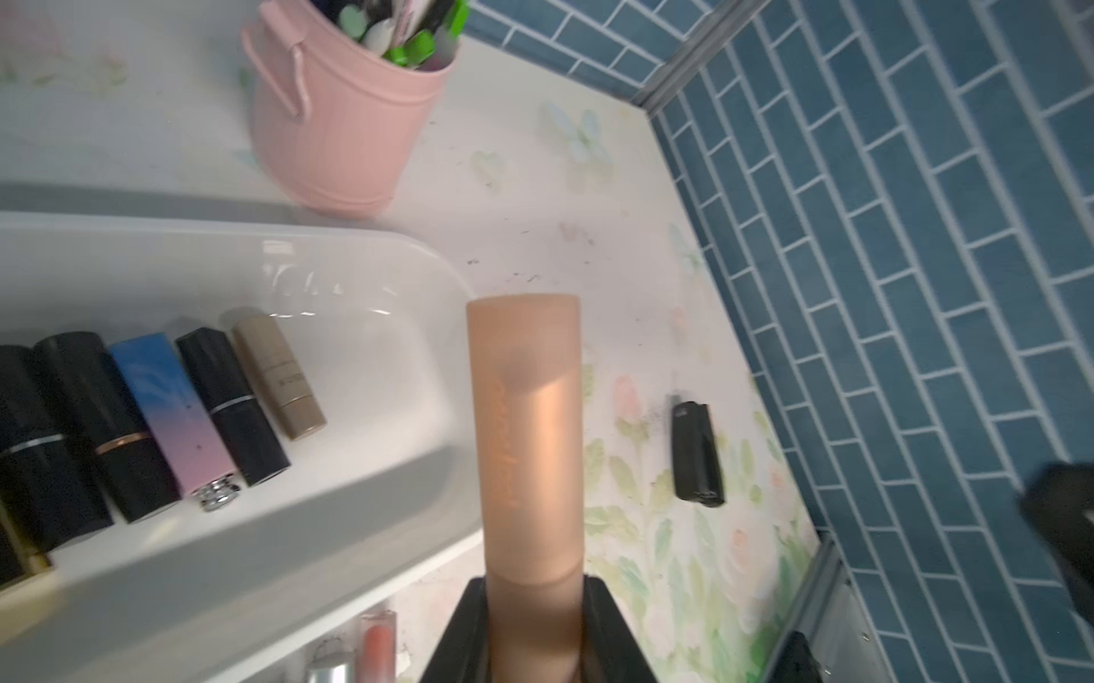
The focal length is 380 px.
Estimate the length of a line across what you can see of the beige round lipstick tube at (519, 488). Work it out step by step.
Real size ~ 2.0 cm
Edge pixels: (480, 489), (582, 487)
Size in pixels = sqrt((582 - 480)**2 + (489 - 487)**2) = 102 px
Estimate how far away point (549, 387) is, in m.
0.07
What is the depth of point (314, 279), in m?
0.21
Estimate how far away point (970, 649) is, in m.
0.52
